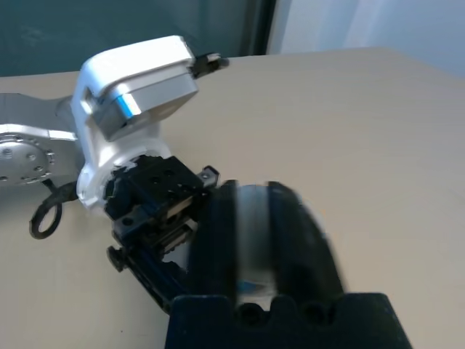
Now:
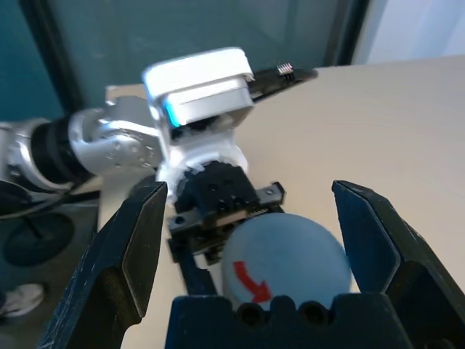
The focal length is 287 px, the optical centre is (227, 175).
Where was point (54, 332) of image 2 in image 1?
on the gripper
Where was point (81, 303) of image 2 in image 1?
on the gripper
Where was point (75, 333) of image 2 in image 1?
on the gripper
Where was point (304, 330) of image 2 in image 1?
on the gripper
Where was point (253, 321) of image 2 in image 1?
on the gripper
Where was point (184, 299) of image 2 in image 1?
on the gripper
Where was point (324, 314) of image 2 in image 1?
on the gripper
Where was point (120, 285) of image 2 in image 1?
on the gripper
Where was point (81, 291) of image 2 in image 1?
on the gripper
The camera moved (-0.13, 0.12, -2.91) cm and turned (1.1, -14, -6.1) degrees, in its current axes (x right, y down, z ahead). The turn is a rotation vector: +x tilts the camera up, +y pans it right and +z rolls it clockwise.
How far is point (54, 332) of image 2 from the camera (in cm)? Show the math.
Same point in image 1: it moves with the camera, so can't triangulate
Depth by eye ≈ 6.4 cm
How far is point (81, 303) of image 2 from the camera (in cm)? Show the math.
Same point in image 1: it moves with the camera, so can't triangulate
Depth by eye ≈ 6.9 cm
